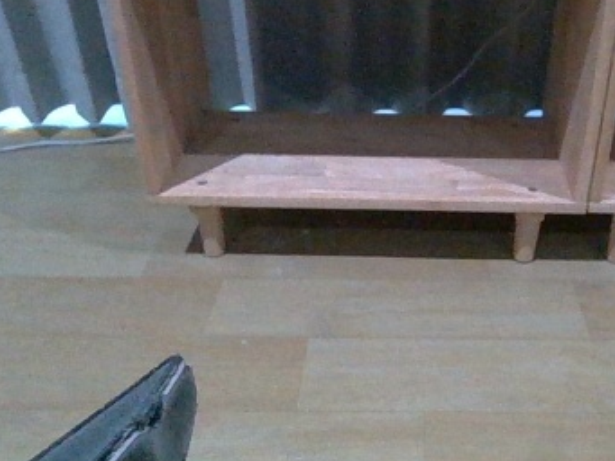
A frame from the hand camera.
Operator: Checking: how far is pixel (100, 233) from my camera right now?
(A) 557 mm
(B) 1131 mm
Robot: B
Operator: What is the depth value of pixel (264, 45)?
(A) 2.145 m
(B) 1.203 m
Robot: B
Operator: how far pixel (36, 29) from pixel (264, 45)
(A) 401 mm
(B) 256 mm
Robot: A
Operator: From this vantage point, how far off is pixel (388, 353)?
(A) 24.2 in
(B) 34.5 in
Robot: B
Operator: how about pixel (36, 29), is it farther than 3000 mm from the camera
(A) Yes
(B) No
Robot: B
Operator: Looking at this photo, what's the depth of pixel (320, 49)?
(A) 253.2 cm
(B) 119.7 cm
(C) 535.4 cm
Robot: B
